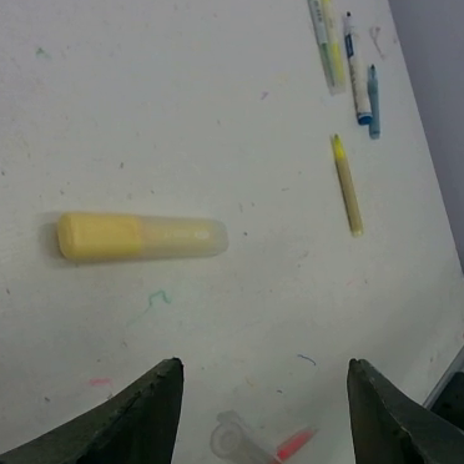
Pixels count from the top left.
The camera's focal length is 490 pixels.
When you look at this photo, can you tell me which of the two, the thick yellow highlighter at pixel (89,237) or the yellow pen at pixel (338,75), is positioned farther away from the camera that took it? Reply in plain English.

The yellow pen is farther.

